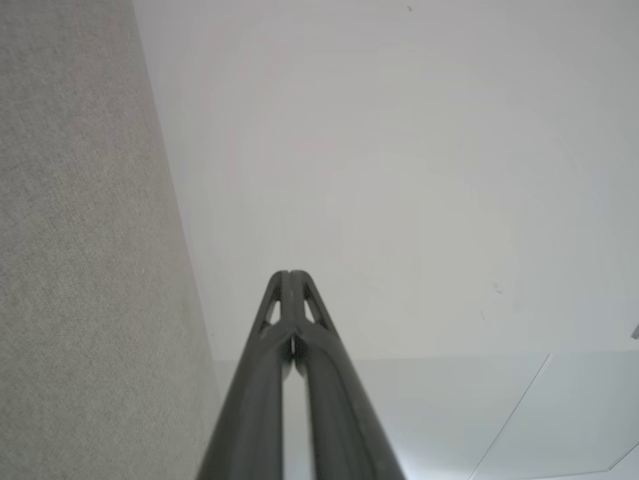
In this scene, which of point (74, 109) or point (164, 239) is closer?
point (74, 109)

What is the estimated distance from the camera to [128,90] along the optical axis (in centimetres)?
26.4

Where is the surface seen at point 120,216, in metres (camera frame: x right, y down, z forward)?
(-0.159, -0.019, 0.248)

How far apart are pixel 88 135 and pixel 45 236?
0.261 feet

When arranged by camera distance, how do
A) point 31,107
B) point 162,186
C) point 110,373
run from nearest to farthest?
point 31,107 < point 110,373 < point 162,186

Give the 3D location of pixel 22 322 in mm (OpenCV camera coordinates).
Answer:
(-156, 44, 158)

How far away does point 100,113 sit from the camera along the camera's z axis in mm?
221

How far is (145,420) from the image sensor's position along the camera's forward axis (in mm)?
283

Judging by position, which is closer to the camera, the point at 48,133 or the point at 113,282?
the point at 48,133

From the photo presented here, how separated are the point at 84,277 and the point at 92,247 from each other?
0.021 m

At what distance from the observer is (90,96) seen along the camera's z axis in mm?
211

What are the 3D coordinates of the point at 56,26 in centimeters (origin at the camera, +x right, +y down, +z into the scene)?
(-16.1, -13.1, 17.6)

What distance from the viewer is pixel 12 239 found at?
151mm

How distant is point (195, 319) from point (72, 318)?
24.6cm

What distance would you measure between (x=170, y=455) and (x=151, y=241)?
22.9 cm

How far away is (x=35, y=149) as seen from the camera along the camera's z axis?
164 millimetres

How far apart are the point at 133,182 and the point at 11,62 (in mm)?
129

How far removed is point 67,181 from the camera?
188mm

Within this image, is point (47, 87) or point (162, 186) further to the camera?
point (162, 186)

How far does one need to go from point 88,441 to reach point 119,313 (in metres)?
0.087

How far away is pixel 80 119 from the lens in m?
0.201

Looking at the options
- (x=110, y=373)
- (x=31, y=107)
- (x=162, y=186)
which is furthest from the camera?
(x=162, y=186)

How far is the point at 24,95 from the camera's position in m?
0.155
